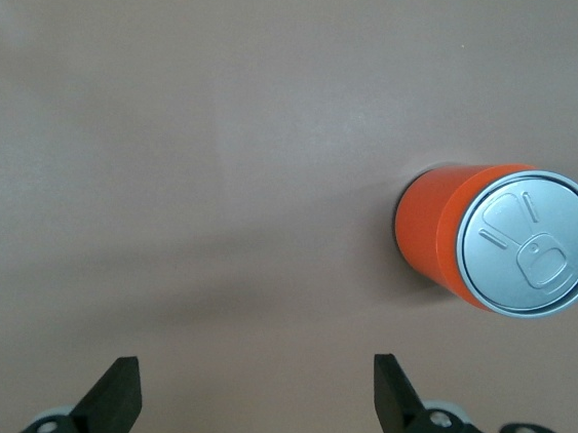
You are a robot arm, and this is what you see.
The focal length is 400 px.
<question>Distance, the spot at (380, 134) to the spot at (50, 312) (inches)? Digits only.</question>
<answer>23.6</answer>
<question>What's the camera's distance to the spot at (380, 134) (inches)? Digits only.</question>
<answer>24.4</answer>
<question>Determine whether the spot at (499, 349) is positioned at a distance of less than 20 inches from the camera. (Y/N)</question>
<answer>N</answer>
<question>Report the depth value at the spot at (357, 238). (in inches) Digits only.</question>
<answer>25.0</answer>
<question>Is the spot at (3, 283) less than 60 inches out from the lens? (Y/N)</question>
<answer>Y</answer>
